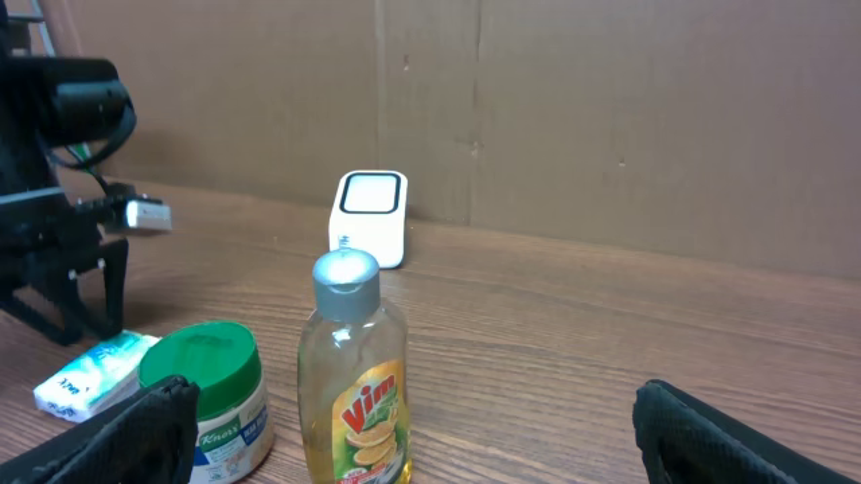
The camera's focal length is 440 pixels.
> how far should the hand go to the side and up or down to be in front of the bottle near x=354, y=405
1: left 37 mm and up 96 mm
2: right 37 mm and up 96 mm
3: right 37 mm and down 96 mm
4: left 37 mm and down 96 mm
4
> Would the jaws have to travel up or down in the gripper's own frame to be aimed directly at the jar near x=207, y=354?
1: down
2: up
1
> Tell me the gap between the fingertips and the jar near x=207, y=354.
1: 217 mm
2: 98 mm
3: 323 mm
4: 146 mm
1
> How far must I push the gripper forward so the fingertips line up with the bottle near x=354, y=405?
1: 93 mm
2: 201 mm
1
